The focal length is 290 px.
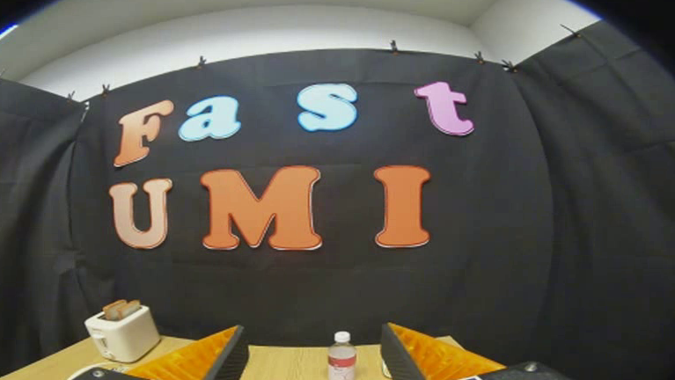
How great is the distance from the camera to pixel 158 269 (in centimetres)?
72.7

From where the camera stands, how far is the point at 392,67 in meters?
0.803

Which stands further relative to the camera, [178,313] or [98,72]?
[98,72]

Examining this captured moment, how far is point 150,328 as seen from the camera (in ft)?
1.926

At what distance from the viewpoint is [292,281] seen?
720 mm

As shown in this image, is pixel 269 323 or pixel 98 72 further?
pixel 98 72

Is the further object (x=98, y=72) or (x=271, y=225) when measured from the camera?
(x=98, y=72)

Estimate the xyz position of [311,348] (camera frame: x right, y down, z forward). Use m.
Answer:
(-0.062, 0.505, 0.688)

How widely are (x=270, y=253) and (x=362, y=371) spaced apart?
0.430 m

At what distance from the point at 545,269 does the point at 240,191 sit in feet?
3.210

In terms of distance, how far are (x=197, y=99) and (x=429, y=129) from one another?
0.698m

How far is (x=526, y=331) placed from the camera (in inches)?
26.92

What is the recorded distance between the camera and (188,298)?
71.2 cm

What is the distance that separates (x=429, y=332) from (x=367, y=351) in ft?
0.626

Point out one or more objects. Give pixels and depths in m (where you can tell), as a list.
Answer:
- small water bottle (341,359)
- toaster (122,331): 0.466 m

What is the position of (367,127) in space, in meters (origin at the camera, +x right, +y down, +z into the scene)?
(0.084, -0.196, 0.773)

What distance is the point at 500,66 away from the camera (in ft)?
2.680

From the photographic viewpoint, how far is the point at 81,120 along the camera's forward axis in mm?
781
